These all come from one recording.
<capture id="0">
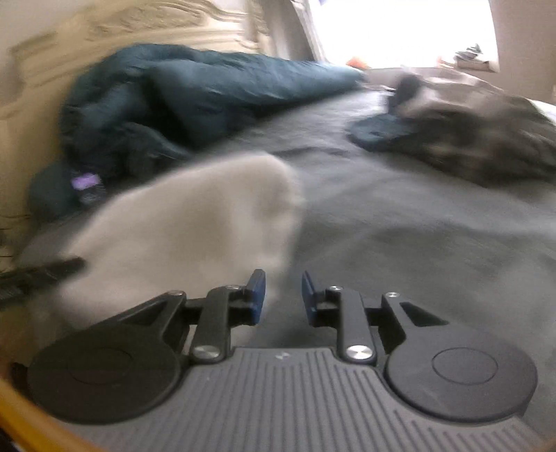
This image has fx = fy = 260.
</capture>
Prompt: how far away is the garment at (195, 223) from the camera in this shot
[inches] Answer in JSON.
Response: {"value_in": 7.4}

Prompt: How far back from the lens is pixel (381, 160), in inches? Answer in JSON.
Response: {"value_in": 15.7}

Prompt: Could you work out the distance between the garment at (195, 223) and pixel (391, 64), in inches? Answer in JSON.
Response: {"value_in": 102.8}

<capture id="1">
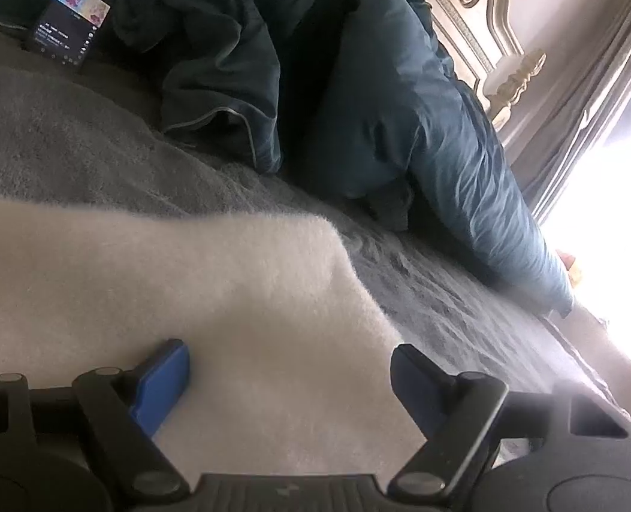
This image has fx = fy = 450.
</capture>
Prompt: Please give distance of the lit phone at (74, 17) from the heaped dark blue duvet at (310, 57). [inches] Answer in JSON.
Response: {"value_in": 12.0}

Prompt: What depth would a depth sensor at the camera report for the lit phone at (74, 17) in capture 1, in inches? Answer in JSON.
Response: {"value_in": 15.4}

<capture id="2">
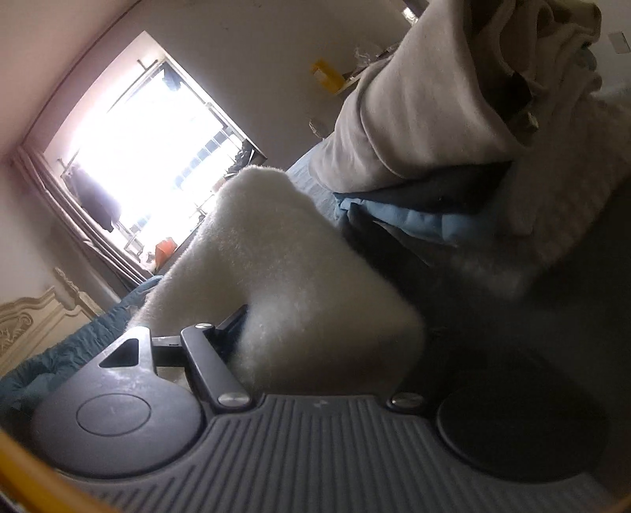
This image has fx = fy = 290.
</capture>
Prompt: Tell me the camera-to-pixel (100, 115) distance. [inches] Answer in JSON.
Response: {"value_in": 83.9}

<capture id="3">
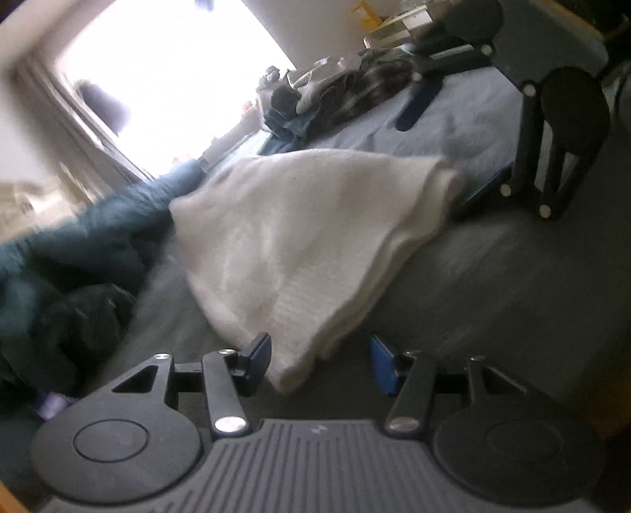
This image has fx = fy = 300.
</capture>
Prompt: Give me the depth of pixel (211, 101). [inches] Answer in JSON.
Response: {"value_in": 93.6}

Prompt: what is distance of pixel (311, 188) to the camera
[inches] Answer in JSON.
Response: {"value_in": 10.7}

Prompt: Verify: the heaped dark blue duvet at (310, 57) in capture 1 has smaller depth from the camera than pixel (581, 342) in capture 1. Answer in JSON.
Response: {"value": true}

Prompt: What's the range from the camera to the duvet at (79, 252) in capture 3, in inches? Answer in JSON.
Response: {"value_in": 20.2}

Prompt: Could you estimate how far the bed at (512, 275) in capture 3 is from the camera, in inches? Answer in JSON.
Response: {"value_in": 5.2}

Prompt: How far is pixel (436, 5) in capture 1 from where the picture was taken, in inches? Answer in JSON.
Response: {"value_in": 45.0}

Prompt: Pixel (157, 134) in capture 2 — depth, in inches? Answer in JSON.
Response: {"value_in": 96.3}

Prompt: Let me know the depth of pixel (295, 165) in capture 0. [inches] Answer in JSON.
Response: {"value_in": 17.9}

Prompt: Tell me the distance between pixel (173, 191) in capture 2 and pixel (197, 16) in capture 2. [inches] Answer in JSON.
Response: {"value_in": 67.0}

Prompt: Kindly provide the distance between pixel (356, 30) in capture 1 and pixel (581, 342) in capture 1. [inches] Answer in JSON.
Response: {"value_in": 72.7}

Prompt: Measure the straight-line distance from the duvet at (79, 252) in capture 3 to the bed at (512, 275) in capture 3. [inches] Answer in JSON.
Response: {"value_in": 29.8}

